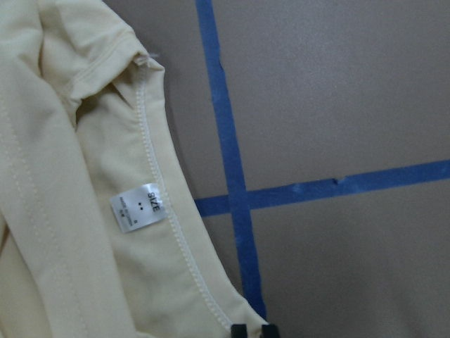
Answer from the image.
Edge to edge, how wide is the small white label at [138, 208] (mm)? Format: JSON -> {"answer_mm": 25}
